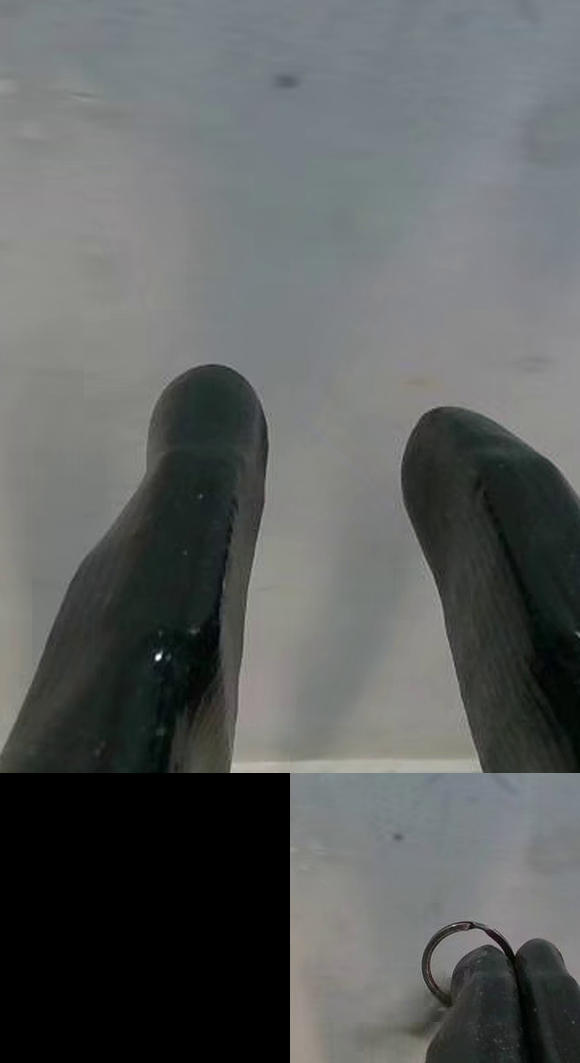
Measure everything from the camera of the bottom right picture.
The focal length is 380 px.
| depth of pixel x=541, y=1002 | 6.6 cm. |
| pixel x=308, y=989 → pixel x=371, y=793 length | 28.9 cm. |
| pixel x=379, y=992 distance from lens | 48.4 cm. |
